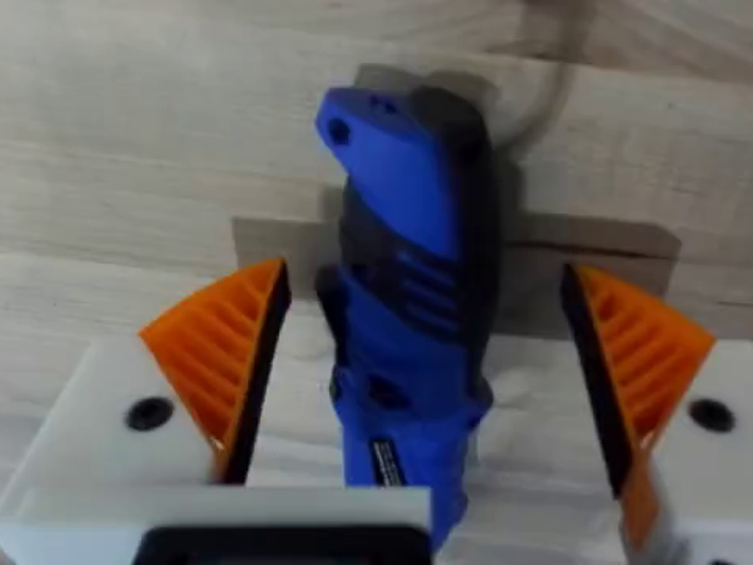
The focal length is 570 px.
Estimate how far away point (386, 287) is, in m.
0.188
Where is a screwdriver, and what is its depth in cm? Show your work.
Location: (405, 275)
Endpoints: (328, 319), (493, 317)
Size in pixels = √((493 - 328)² + (319 - 317)²) = 165 px
Physical size ≈ 5.5 cm
Depth = focal length × physical size / size in pixels = 570 × 5.5 / 165 = 19.0 cm
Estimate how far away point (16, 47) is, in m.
0.183
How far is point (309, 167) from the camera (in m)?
0.193
